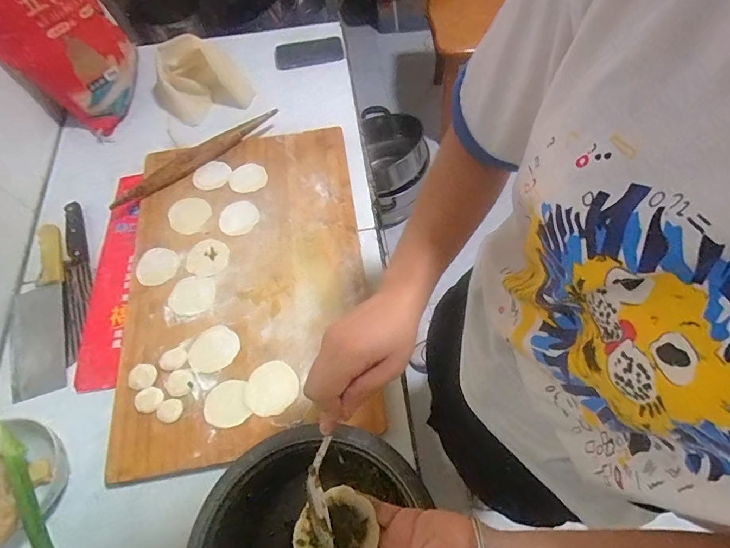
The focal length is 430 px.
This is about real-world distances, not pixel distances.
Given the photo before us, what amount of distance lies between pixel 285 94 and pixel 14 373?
0.689m

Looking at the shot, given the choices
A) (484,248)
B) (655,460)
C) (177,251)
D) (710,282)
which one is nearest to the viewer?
(710,282)

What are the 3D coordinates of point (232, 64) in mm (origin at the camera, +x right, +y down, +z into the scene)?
(-280, -450, 947)

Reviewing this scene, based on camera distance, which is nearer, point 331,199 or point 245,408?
point 245,408

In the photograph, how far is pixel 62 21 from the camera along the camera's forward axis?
2.732ft

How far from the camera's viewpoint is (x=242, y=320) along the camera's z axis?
67.2 cm

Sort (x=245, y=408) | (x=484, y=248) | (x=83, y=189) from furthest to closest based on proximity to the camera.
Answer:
(x=83, y=189) → (x=245, y=408) → (x=484, y=248)

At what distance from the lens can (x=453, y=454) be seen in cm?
66.2

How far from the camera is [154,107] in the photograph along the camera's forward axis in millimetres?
945

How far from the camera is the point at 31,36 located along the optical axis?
0.820m

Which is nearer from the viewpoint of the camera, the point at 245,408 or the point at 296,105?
the point at 245,408

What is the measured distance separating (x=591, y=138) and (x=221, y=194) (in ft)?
2.263

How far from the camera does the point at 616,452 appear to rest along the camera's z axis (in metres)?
0.299

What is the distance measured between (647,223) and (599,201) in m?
0.031

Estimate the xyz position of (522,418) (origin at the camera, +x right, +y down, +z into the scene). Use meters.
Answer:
(0.156, 0.142, 0.410)

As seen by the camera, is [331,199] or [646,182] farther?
[331,199]

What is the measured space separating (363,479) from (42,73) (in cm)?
92.7

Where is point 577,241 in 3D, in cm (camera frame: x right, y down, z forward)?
(12.4, -1.9, 24.0)

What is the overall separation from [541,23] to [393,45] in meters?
2.210

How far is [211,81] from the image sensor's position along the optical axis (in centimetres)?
95.1

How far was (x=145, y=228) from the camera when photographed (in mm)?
768

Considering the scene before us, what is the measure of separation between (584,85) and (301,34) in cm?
95.7

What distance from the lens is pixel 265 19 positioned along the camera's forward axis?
146.4cm
